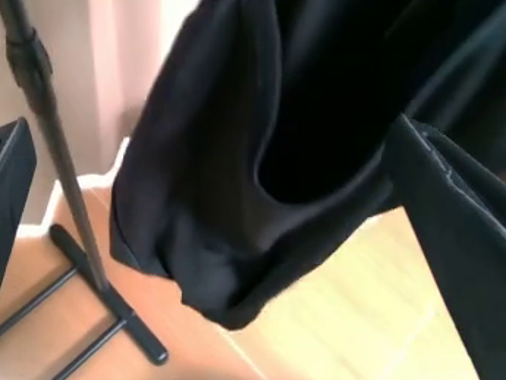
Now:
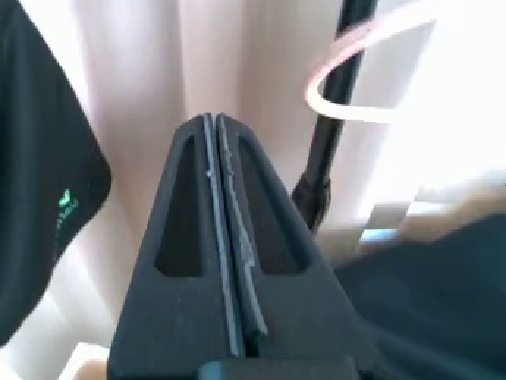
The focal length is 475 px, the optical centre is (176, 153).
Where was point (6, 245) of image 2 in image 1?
out of view
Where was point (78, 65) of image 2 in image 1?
out of view
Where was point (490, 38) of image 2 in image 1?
out of view
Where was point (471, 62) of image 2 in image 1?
out of view
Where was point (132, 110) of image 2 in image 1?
out of view
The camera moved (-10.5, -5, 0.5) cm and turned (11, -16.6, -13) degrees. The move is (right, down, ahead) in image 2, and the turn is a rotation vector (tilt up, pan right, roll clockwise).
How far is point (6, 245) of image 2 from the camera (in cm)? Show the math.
In image 1: out of view, so can't triangulate
Estimated depth: about 39.9 cm
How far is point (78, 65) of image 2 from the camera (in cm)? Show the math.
In image 1: out of view, so can't triangulate
Estimated depth: about 58.8 cm
